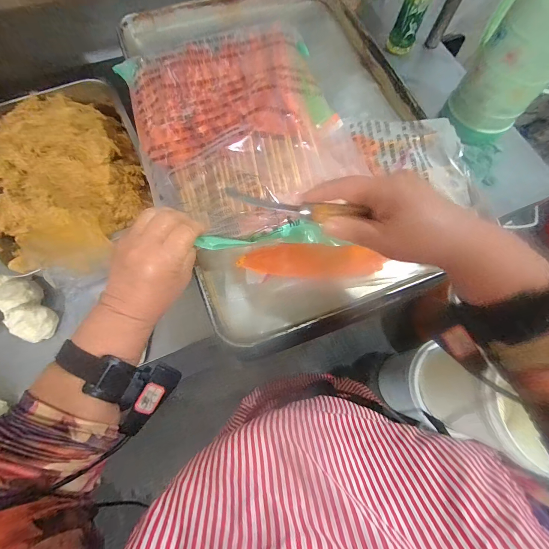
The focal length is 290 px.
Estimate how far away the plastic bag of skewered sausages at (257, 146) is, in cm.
37.0
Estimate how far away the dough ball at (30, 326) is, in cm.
51.2
